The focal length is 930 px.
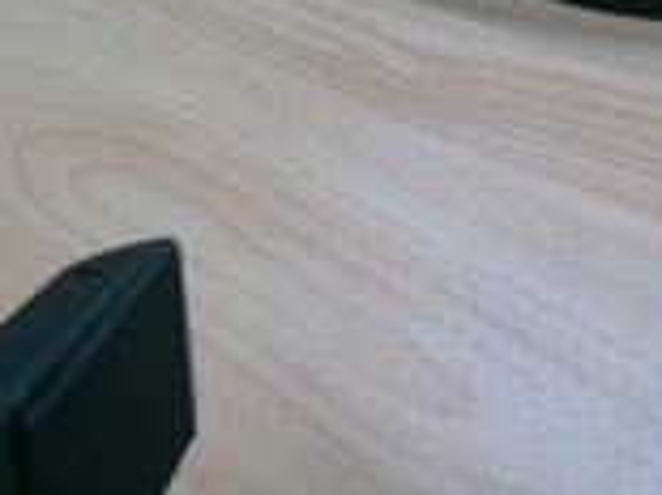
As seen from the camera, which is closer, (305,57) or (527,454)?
(527,454)

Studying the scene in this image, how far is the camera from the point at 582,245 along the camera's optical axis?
0.512ft

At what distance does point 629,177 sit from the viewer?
0.163 m

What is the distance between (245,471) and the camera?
145 mm

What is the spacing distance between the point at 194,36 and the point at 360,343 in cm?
10.4

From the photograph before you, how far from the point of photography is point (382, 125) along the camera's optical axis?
18.9 cm

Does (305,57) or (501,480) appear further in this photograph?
(305,57)

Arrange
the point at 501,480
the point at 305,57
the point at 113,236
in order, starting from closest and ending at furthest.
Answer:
the point at 501,480 → the point at 113,236 → the point at 305,57

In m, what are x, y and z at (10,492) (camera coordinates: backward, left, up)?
(-0.069, 0.022, -0.017)

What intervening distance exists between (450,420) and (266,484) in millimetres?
29

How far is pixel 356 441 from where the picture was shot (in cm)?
14.3

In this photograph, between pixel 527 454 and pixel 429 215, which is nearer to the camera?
pixel 527 454

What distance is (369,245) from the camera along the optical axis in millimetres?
169

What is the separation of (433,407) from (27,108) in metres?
0.129

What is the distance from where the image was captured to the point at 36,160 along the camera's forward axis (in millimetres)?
210

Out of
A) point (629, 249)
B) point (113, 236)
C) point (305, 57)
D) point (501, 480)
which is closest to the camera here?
point (501, 480)

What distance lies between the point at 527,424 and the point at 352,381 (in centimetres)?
3.0

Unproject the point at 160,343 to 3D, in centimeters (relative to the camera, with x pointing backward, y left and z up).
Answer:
(-9.5, 1.6, -1.0)

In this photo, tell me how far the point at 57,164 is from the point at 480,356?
10.7 centimetres

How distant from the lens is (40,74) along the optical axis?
0.232 m

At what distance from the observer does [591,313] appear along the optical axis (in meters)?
0.147

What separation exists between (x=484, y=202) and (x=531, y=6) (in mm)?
59

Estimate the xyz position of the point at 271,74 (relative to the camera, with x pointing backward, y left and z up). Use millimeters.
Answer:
(-209, 12, 38)
